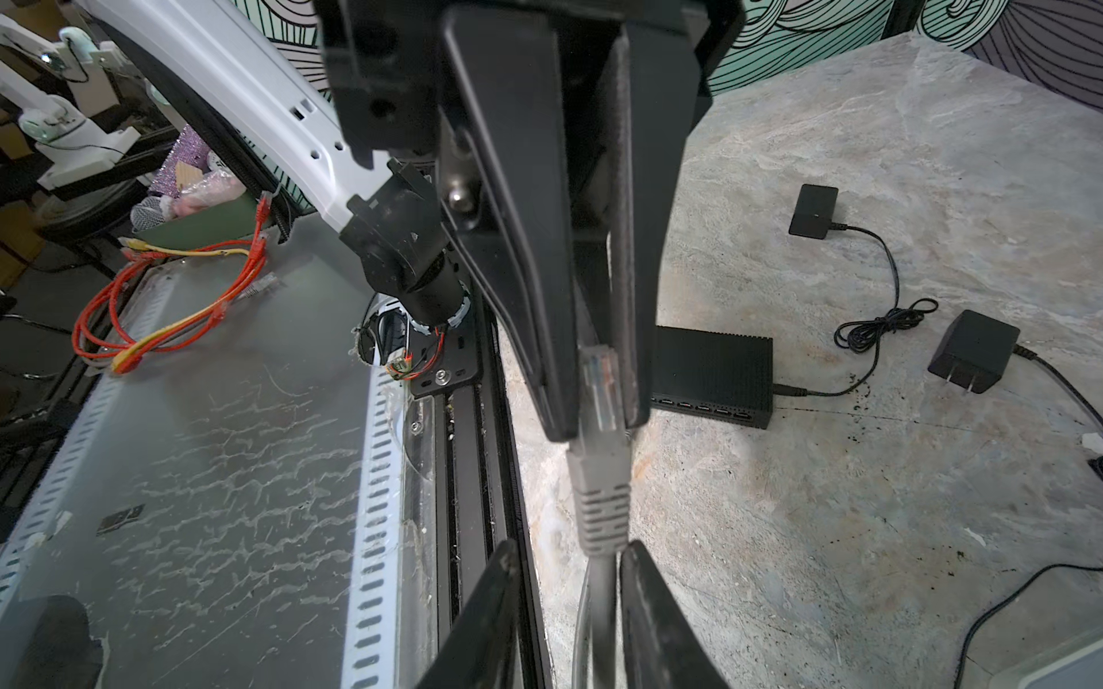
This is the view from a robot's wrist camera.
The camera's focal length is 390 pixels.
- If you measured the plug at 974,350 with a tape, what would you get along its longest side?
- Around 5.6 cm
